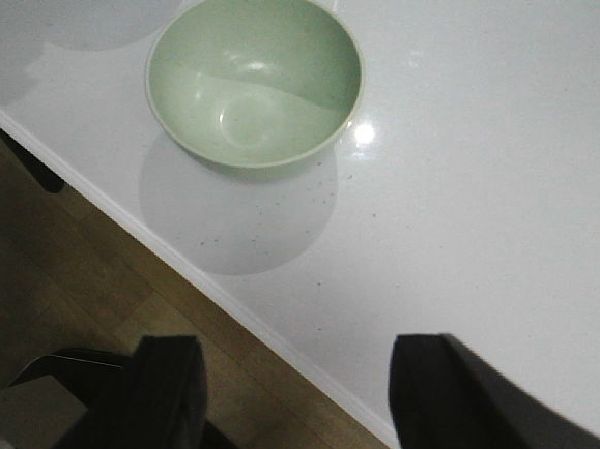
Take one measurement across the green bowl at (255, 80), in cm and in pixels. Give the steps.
Real size ≈ 12.7 cm
Edges: (147, 83), (361, 83)
Size in the image = 361 − 147 = 214 px
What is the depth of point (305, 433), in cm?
104.6
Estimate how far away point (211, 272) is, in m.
0.330
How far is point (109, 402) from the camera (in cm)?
8.8
